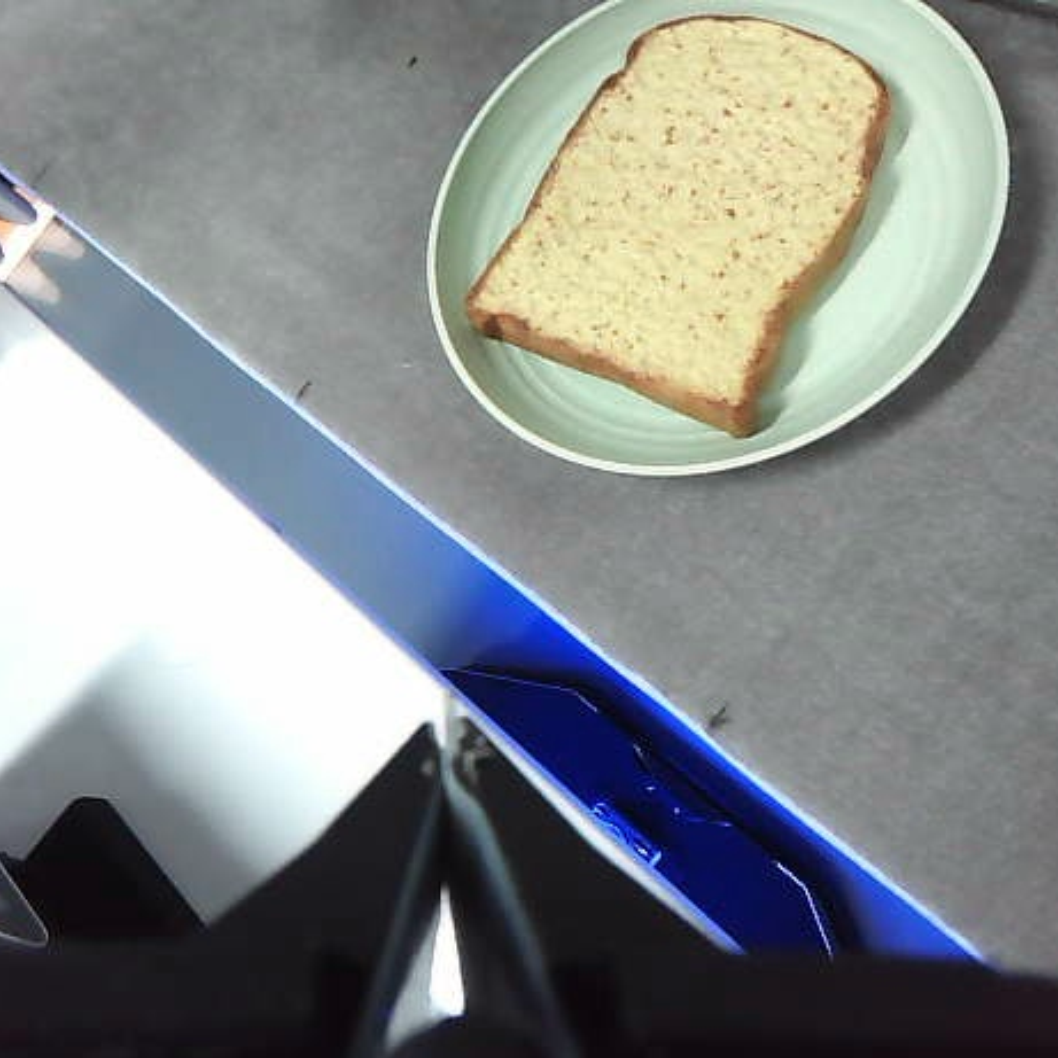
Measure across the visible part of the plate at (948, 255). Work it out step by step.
True span ≈ 19.9 cm
Opposite edges: (430, 238), (997, 238)
Apparent span = 997 - 430 = 567 px
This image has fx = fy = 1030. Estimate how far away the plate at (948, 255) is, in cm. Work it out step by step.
Distance = focal length · true span / apparent span = 1030 · 19.9 / 567 = 36.1 cm
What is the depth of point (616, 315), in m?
0.359
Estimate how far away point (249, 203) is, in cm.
47.2
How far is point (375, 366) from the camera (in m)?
0.422
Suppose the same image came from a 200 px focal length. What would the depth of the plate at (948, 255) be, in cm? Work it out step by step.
Distance = focal length · true span / apparent span = 200 · 19.9 / 567 = 7.0 cm
